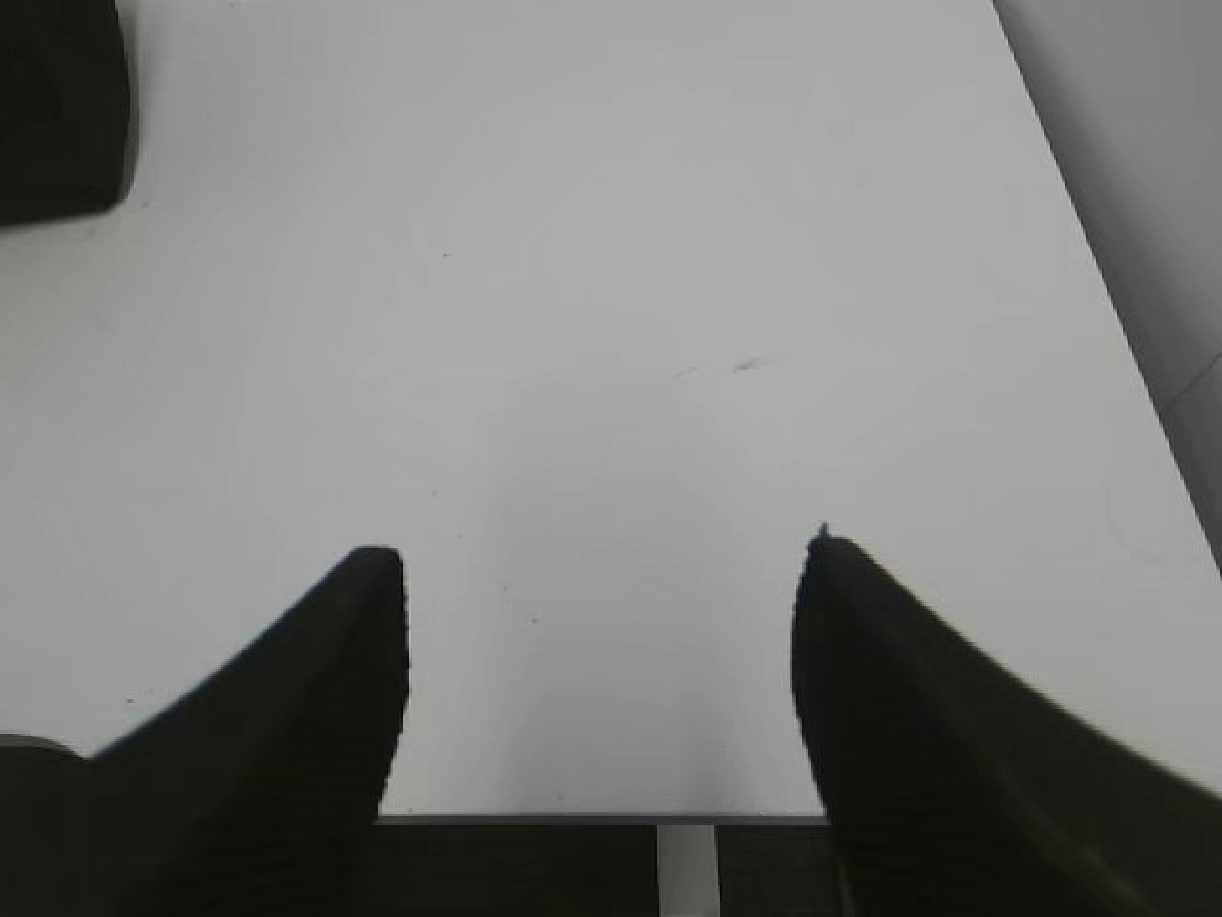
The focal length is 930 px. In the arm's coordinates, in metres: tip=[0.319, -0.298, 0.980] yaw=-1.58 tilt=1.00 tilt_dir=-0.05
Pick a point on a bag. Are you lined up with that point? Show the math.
Bag: pixel (60, 96)
Spot straight below the gripper: (560, 838)
Error right in the image: about -0.181 m
Error up in the image: about 0.236 m
Image right, in the arm's axes = (cos(yaw), sin(yaw)) = (cos(-1.58), sin(-1.58)) = (-0.009, -1.000)
Image up, in the arm's axes = (-sin(yaw), cos(yaw)) = (1.000, -0.009)
Move = error right * image right + error up * image up = -0.181 * (-0.009, -1.000) + 0.236 * (1.000, -0.009) = (0.238, 0.179) m
New position = tip + move = (0.319, -0.298) + (0.238, 0.179) = (0.557, -0.119) m
Length of the move = sqrt(0.238^2 + 0.179^2) = 0.298 m
Lined up (within 0.02 m)? 0.298 >= 0.02, so no
